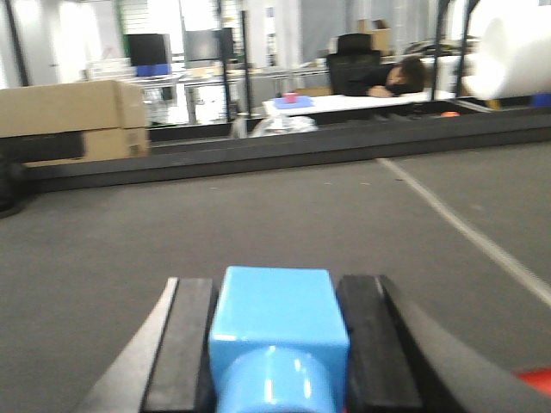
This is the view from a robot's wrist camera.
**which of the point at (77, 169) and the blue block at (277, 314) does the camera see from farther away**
point at (77, 169)

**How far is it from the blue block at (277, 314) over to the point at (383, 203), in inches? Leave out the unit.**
33.9

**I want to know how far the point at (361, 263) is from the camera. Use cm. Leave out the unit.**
69.5

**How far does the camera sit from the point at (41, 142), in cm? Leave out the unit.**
111.2

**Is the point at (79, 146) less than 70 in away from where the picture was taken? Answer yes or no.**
yes

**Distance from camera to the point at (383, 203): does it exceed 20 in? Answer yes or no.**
yes

